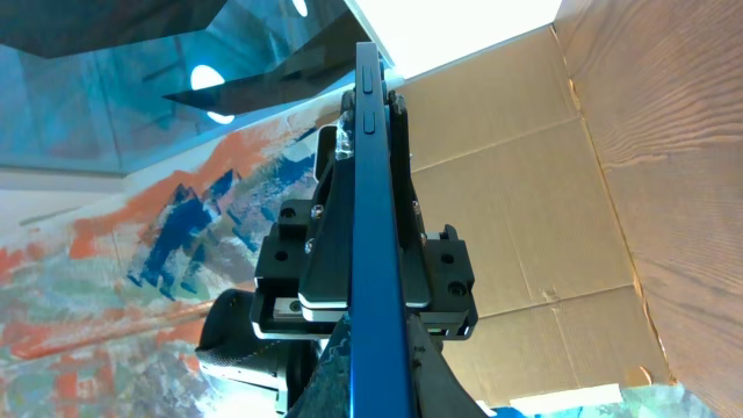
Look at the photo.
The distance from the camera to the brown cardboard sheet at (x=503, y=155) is 87.0 cm.
